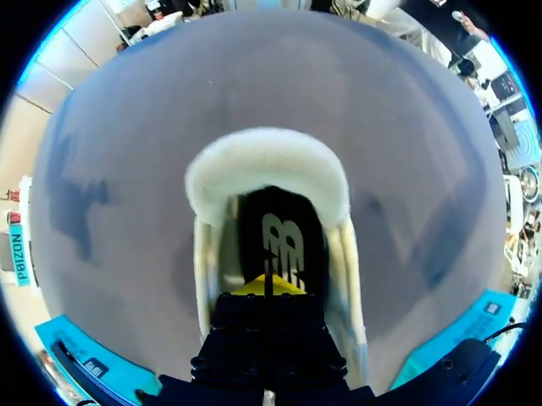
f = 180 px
- measured depth of point column 225, row 111: 0.162 meters
- point column 384, row 109 observed depth: 0.164 meters
- measured depth of point column 234, row 55: 0.169 meters
